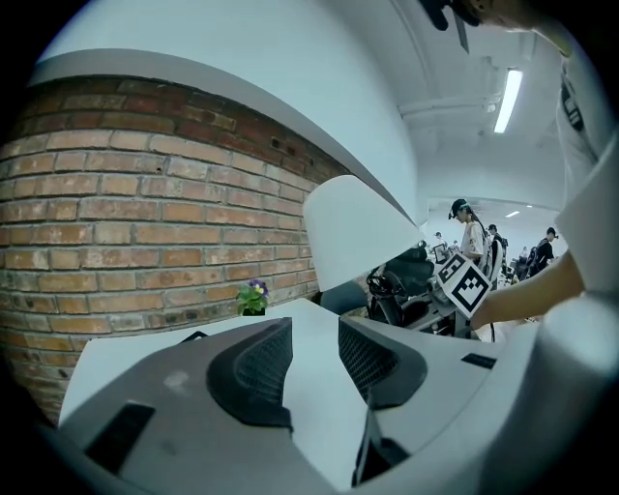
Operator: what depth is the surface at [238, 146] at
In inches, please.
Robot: 14.8 inches
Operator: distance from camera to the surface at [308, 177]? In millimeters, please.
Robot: 599 millimeters
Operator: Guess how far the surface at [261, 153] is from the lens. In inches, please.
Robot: 17.1 inches
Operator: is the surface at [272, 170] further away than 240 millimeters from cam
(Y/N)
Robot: Y
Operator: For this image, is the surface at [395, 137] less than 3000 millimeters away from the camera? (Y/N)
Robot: Y
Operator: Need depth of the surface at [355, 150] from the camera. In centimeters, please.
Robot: 59.6 centimeters
